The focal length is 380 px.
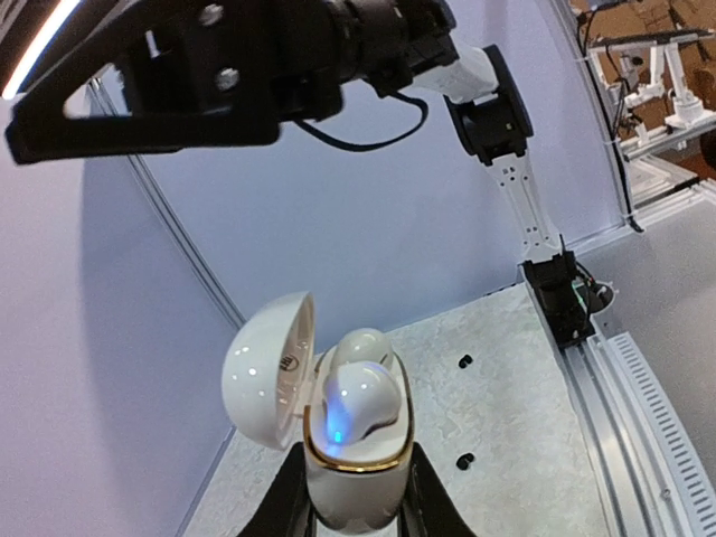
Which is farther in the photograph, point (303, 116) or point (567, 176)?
point (567, 176)

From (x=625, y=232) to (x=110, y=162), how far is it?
48.47 inches

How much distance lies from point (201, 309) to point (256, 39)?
3.051 feet

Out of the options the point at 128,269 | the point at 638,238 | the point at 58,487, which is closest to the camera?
the point at 58,487

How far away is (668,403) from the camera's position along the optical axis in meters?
0.351

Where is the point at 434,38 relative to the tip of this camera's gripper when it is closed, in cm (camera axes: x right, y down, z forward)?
(5.1, -19.8, 12.1)

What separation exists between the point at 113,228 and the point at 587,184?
1.064 meters

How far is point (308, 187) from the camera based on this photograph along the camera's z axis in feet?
2.720

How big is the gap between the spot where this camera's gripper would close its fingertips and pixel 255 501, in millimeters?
634

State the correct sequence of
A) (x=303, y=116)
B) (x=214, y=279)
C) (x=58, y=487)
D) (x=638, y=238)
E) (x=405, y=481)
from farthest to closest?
(x=214, y=279) → (x=638, y=238) → (x=58, y=487) → (x=303, y=116) → (x=405, y=481)

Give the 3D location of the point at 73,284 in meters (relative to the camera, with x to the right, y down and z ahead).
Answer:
(-0.558, 0.044, 0.611)

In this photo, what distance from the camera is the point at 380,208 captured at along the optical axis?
82.2 centimetres

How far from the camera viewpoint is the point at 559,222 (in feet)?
2.499

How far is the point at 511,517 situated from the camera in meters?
0.357

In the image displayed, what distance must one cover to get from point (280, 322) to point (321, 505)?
0.134ft

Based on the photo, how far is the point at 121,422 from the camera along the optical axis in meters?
0.595

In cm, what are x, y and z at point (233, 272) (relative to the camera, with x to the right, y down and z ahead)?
(-32.1, 2.6, 97.2)

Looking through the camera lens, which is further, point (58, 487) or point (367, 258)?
point (367, 258)

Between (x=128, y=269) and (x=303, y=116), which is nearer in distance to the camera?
(x=303, y=116)

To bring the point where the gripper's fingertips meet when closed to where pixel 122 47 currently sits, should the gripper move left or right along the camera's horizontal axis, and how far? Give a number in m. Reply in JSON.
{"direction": "left", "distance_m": 0.062}

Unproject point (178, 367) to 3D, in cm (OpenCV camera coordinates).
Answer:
(-40.4, 24.1, 78.6)

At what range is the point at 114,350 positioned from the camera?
0.649 metres

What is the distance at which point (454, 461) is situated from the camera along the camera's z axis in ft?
1.569

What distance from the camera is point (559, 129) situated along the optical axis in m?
0.675

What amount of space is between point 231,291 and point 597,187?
37.48 inches

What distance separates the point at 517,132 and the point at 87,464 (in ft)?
2.781

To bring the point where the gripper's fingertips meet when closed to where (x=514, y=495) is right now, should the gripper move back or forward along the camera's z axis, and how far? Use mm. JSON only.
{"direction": "forward", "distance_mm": 290}
